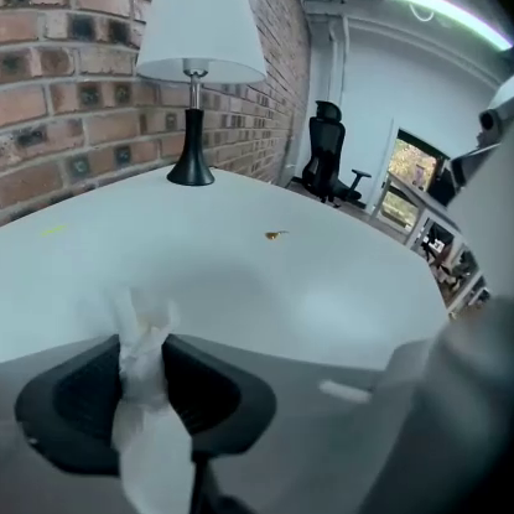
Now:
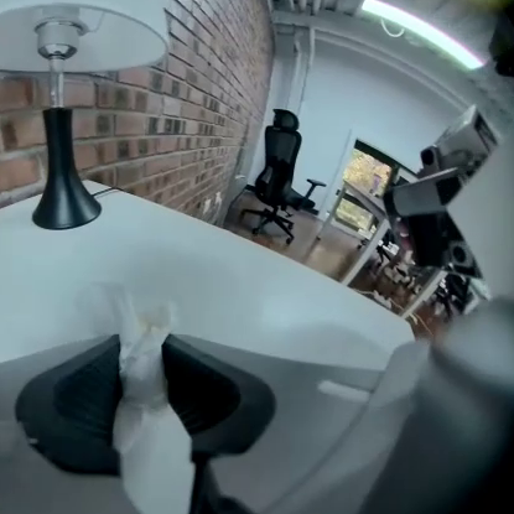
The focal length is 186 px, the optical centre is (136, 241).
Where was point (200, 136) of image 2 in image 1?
[255, 129]
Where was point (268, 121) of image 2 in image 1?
[311, 113]
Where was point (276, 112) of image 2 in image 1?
[319, 103]
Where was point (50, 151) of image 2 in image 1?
[187, 135]
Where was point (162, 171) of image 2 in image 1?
[229, 158]
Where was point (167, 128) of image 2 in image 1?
[233, 122]
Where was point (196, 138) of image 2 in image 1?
[252, 130]
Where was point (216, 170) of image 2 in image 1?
[267, 160]
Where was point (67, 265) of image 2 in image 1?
[214, 200]
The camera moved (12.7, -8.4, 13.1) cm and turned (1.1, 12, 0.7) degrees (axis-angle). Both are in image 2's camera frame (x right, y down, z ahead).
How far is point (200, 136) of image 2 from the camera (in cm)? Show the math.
Match in image 1: (255, 129)
Lens distortion: too large to triangulate
Estimated depth ~ 71.8 cm
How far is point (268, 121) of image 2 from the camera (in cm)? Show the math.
Match in image 1: (311, 113)
Lens distortion: too large to triangulate
Estimated depth ~ 204.0 cm
